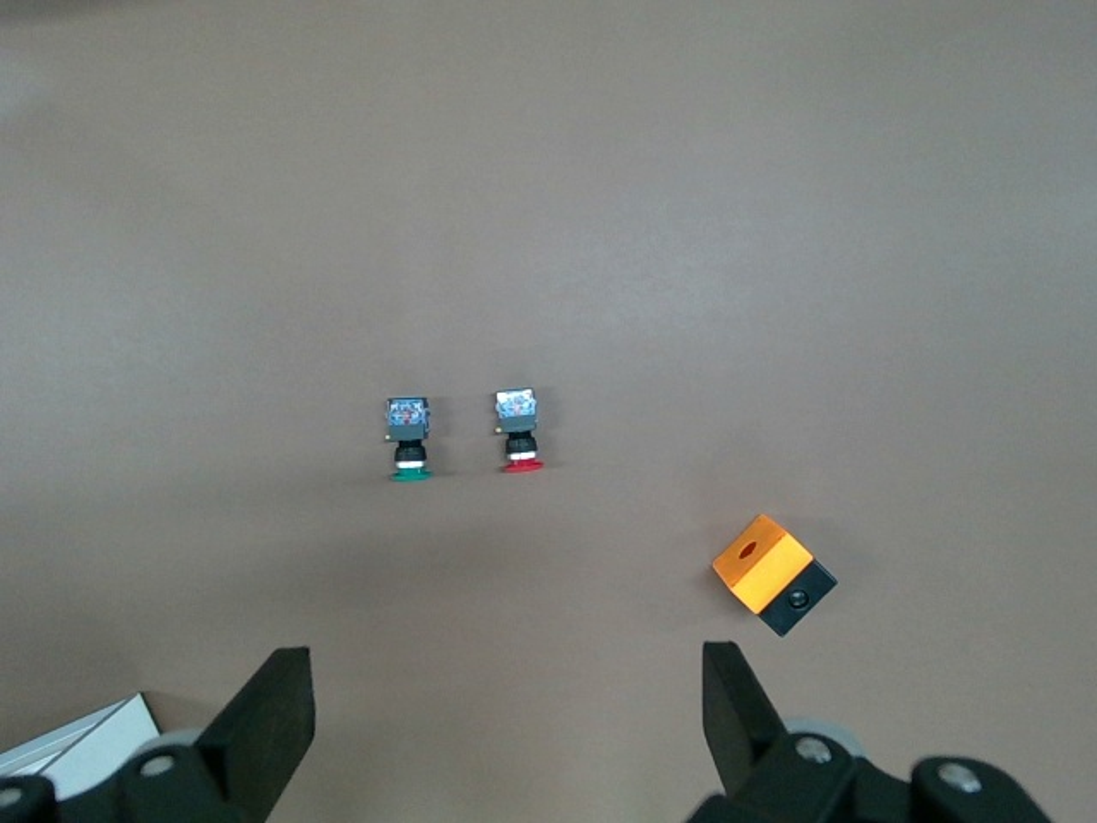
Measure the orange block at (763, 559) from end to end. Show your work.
Physical size ≈ 7.1 cm
Edge pixels: (732, 591), (789, 534)
Apparent size = √((789 - 732)² + (591 - 534)²) = 81 px
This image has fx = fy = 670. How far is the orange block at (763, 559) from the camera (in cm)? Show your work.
Distance from the camera = focal length × physical size / apparent size = 670 × 7.1 / 81 = 58.7 cm
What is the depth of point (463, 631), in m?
0.67
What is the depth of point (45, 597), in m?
0.67
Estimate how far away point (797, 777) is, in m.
0.10
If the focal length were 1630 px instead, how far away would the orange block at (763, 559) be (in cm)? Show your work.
Distance from the camera = focal length × physical size / apparent size = 1630 × 7.1 / 81 = 142.9 cm
